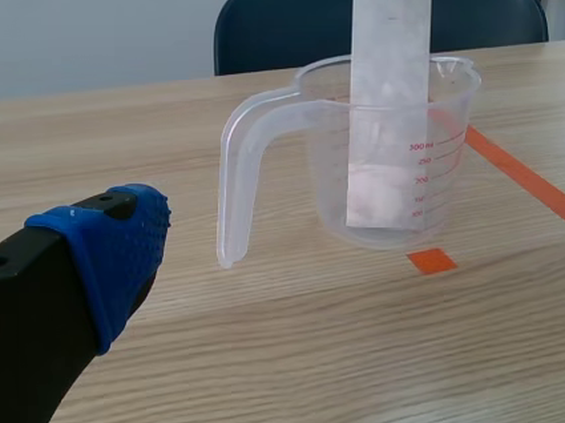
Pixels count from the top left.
In this photo, does the metal plate located at [387, 115] lie less than 0.6 meters from the point the shot was taken from? (Y/N)
Answer:
Y
In this photo, does the spot at pixel [435, 295] lie less than 0.36 meters from the point the shot was taken from? (Y/N)
Answer:
Y
In this photo, does the spot at pixel [326, 371] lie less than 0.094 meters from the point the shot was taken from? (Y/N)
Answer:
N
In this photo, does the spot at pixel [412, 37] lie less than 0.5 meters from the point the shot was taken from? (Y/N)
Answer:
Y
In this photo, does the spot at pixel [521, 169] lie less than 0.7 meters from the point the shot was taken from? (Y/N)
Answer:
Y
In this photo, does the spot at pixel [169, 153] lie less than 0.32 meters from the point the shot was taken from? (Y/N)
Answer:
N
